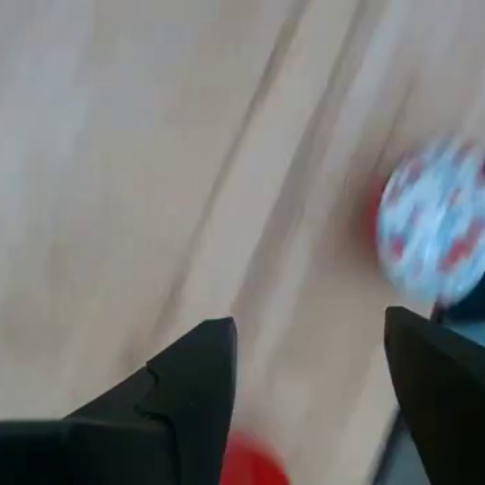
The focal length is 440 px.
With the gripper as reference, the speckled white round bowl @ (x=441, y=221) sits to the right.
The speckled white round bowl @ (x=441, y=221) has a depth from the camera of 35 cm.
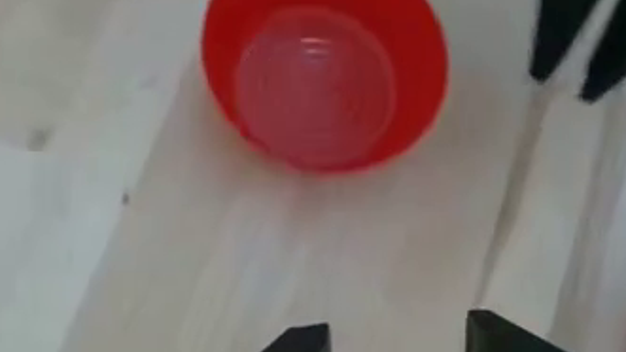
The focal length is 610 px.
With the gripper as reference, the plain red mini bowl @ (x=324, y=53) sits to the left.
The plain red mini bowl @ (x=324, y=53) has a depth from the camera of 33 cm.
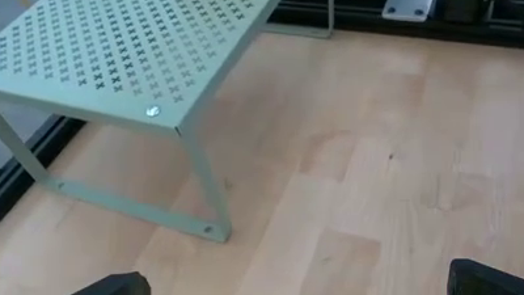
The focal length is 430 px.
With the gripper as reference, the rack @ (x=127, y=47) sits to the left.
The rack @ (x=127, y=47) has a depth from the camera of 31 cm.
